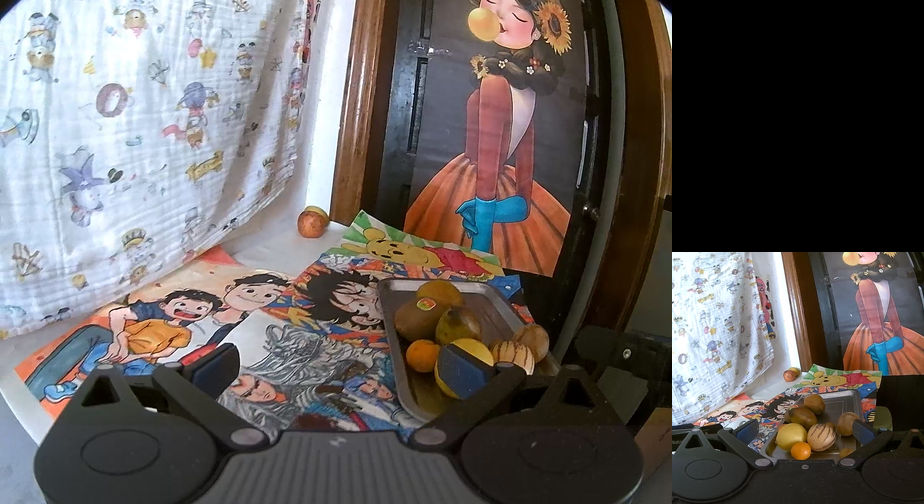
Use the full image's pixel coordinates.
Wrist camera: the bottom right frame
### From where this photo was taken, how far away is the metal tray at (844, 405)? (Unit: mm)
I'd estimate 384 millimetres.

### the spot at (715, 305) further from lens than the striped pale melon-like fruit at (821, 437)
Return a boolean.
true

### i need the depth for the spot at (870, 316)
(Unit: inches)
29.4 inches, roughly.

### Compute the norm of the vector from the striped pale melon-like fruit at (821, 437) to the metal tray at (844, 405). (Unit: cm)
Somewhere around 18.1 centimetres.

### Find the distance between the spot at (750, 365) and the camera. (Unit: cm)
Close to 60.2 centimetres.

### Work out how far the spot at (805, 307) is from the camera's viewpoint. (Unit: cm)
73.6 centimetres, roughly.

